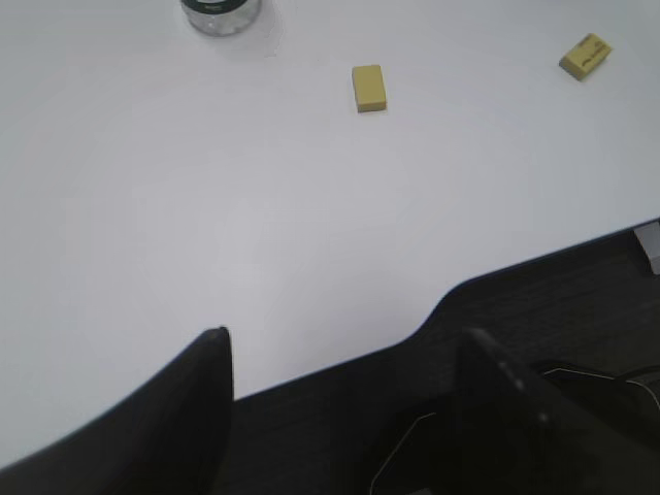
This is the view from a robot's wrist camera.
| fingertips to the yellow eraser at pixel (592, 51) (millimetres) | 190 right, then 60 up, then 302 forward |
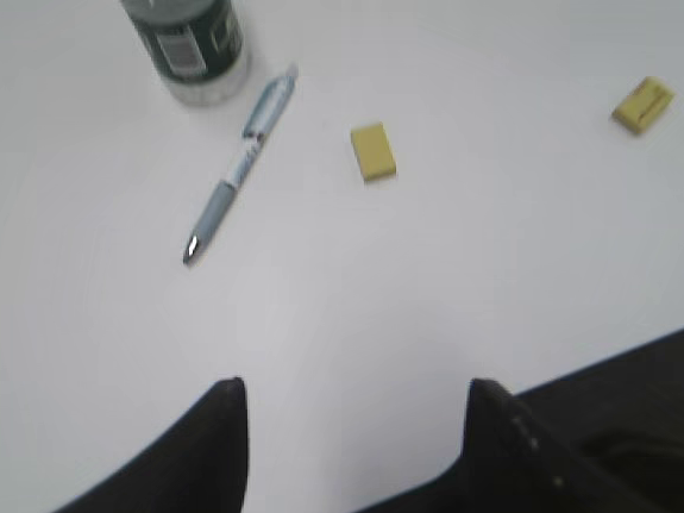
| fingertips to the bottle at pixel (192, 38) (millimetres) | 86 left, then 73 up, then 248 forward |
